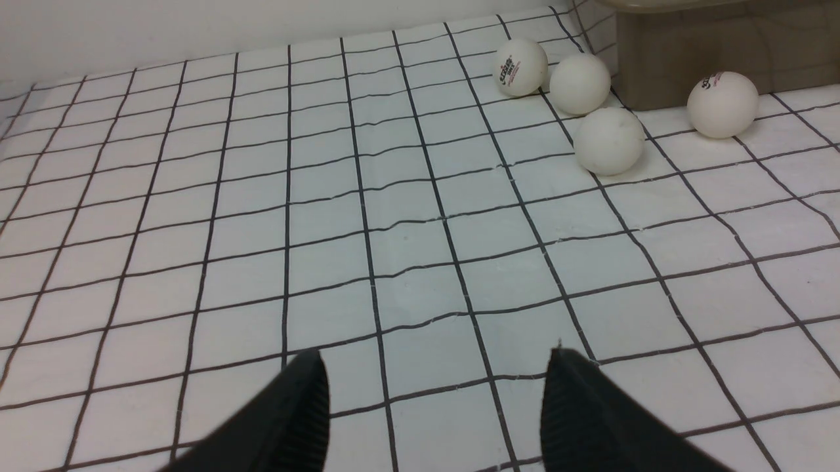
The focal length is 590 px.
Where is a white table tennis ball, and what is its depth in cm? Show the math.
Location: (724, 94)
Opposite edges: (713, 75), (733, 135)
Apparent size = √((733 − 713)² + (135 − 75)²) = 63 px
Actual size ≈ 3.9 cm
Depth = focal length × actual size / apparent size = 590 × 3.9 / 63 = 36.5 cm
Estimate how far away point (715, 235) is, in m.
0.317
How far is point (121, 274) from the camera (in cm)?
34.9
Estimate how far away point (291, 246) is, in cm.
35.1
